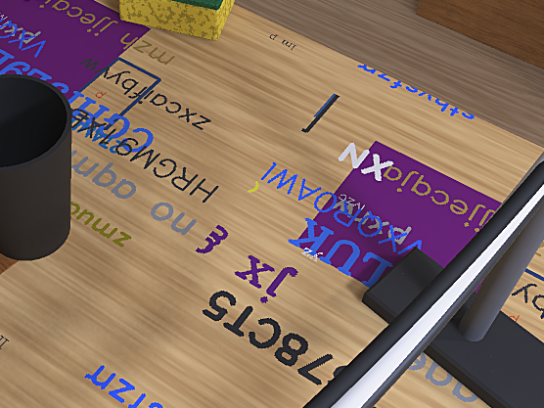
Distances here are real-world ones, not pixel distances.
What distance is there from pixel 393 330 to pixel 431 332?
66 millimetres

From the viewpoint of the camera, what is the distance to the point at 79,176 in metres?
0.583

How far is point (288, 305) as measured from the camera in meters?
0.531

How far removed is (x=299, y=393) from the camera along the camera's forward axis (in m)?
0.493

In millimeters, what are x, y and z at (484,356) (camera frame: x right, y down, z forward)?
(131, 94, 505)

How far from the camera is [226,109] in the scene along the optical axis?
0.640 m

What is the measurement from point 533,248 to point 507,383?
0.347ft

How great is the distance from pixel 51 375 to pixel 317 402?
0.241 metres

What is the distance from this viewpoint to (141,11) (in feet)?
2.233

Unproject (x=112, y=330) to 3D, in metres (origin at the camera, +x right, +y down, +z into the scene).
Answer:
(-0.102, 0.081, 0.507)

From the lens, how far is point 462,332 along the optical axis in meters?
0.511

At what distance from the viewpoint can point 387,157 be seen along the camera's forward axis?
623mm

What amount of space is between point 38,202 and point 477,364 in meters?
0.286

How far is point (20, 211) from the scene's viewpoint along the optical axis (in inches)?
18.88
